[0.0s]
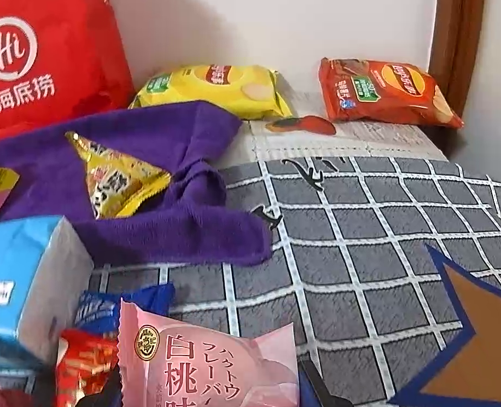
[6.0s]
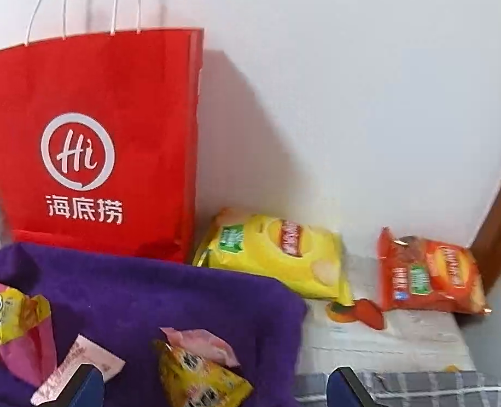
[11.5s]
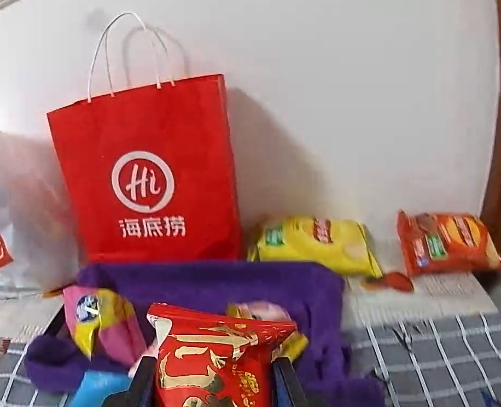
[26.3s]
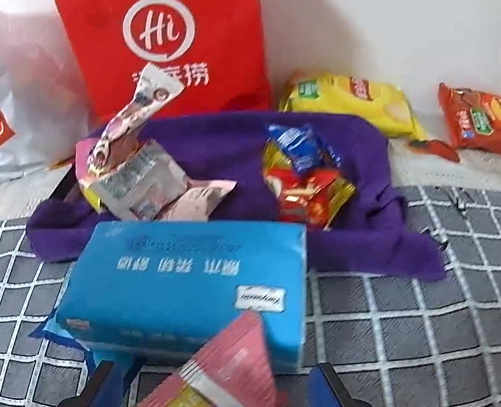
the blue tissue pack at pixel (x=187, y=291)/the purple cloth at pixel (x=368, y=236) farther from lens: the purple cloth
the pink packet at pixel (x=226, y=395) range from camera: 126 millimetres
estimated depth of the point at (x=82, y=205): 331 millimetres
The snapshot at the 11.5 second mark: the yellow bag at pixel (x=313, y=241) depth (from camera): 472 millimetres
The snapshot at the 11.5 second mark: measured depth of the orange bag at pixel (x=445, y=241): 468 millimetres
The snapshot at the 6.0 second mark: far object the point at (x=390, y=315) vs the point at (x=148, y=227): the point at (x=390, y=315)
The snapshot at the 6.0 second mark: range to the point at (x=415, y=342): 350 millimetres
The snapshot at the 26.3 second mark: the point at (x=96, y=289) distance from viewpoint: 188 millimetres
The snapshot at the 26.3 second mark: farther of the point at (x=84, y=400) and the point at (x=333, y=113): the point at (x=333, y=113)
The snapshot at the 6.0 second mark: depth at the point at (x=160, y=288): 347 millimetres
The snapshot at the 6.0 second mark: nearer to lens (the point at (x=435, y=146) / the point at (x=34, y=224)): the point at (x=34, y=224)
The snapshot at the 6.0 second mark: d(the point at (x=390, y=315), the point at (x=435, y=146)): 236 millimetres
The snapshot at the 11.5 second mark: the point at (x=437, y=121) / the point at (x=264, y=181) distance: 305 millimetres
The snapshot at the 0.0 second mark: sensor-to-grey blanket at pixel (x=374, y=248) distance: 230 millimetres
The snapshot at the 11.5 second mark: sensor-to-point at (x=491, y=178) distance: 500 millimetres
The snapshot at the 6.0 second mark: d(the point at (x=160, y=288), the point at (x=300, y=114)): 259 millimetres
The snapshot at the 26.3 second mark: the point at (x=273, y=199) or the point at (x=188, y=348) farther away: the point at (x=273, y=199)
